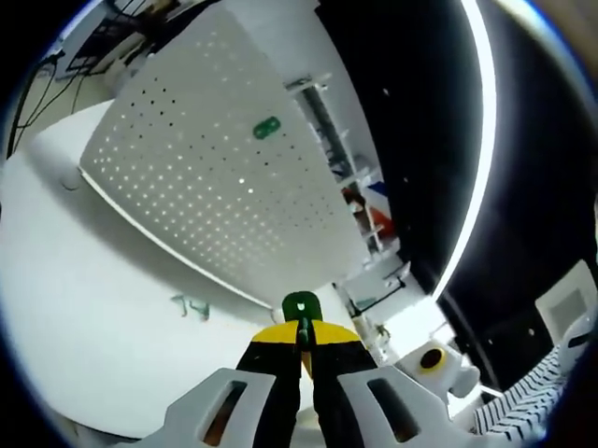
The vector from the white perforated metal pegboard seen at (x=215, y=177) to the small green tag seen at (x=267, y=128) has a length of 11.8 cm.
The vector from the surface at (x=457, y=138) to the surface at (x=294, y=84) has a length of 220.0 cm.
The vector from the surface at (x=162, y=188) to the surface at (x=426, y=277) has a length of 540.2 cm.
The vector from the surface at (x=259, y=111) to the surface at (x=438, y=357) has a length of 37.1 cm.
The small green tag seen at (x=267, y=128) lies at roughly 27.6 cm from the camera.
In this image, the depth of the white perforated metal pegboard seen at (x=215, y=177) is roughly 30.2 cm.
